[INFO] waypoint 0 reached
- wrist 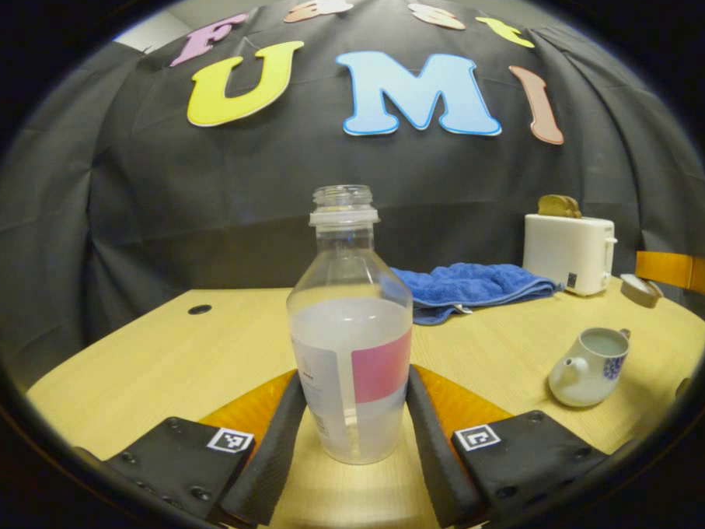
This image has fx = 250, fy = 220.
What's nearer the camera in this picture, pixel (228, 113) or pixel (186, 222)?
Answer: pixel (228, 113)
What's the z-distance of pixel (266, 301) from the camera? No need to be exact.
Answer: 50 centimeters
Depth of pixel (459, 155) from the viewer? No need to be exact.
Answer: 48 centimeters
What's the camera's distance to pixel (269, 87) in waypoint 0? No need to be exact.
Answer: 43 centimeters
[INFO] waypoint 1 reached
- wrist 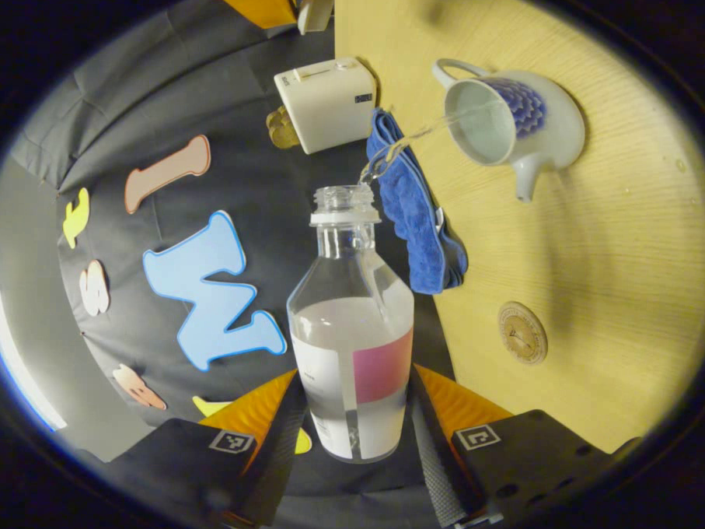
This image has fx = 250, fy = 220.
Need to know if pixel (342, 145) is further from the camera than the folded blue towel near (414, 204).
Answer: yes
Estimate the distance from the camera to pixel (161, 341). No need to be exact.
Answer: 53 centimeters
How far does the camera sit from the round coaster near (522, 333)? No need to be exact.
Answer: 26 centimeters
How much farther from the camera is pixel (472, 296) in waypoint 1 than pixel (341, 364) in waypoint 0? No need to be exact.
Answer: 29 centimeters
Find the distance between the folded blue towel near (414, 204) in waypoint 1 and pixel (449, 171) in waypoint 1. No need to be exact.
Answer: 10 centimeters
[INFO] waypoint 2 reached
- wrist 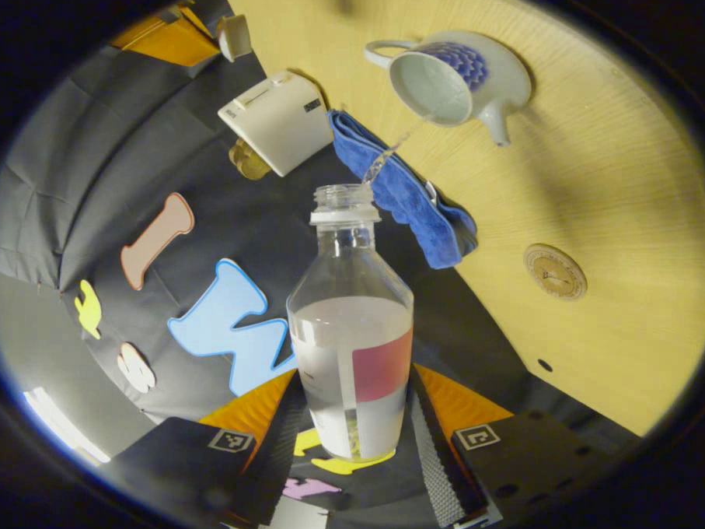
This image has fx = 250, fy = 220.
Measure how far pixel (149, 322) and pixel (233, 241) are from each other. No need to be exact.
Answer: 43 centimeters
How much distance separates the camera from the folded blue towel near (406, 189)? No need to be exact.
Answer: 37 centimeters
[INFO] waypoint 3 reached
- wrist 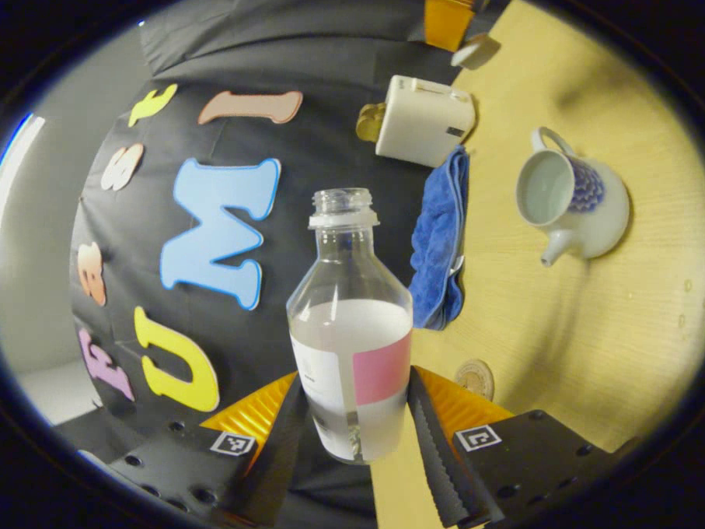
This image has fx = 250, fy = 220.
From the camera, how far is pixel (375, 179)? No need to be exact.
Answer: 54 centimeters
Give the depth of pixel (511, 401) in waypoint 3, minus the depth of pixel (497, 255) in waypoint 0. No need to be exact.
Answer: -37 centimeters
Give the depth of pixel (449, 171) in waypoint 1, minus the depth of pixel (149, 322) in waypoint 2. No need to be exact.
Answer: -25 centimeters
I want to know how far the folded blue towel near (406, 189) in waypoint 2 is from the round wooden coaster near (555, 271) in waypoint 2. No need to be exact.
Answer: 26 centimeters
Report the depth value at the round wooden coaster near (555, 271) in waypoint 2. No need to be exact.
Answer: 24 centimeters
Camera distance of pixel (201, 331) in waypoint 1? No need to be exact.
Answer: 53 centimeters
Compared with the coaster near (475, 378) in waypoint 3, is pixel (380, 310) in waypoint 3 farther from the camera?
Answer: no
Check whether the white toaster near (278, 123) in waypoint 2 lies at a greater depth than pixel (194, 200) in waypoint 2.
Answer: no
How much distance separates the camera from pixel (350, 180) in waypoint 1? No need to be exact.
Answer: 52 centimeters
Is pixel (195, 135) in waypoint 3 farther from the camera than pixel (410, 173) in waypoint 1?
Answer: yes
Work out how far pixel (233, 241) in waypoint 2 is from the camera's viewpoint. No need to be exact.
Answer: 53 centimeters
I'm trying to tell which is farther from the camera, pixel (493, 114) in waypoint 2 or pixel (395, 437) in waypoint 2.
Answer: pixel (395, 437) in waypoint 2
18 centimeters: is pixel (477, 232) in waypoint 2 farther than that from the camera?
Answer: yes
